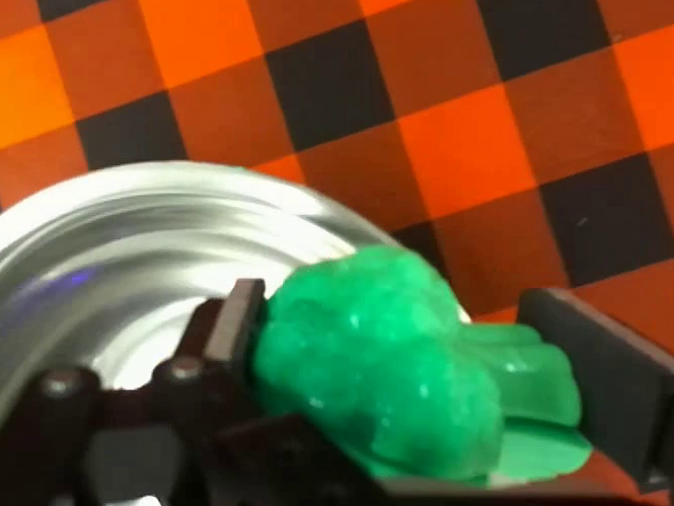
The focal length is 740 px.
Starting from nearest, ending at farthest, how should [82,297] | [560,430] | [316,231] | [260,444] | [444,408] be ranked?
[260,444] < [444,408] < [560,430] < [316,231] < [82,297]

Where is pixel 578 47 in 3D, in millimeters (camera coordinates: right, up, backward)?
(90, 78, -293)

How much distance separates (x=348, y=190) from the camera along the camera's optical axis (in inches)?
11.74

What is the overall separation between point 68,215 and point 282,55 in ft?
0.374

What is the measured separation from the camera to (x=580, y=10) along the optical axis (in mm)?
292

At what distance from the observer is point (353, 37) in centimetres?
29.4

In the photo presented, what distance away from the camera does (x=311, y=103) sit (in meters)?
0.296

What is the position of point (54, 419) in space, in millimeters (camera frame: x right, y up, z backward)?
(-41, -24, -104)

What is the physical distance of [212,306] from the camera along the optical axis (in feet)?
0.485

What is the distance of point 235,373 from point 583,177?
208 millimetres

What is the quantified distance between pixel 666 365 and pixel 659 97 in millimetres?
189

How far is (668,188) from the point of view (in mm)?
296

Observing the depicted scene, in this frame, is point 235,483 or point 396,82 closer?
point 235,483

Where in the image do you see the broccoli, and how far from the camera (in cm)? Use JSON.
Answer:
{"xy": [383, 362], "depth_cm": 14.2}

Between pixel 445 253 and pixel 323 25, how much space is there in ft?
0.334

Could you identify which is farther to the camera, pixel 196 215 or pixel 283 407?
pixel 196 215

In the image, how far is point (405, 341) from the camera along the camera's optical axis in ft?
0.481

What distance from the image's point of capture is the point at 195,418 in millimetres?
109
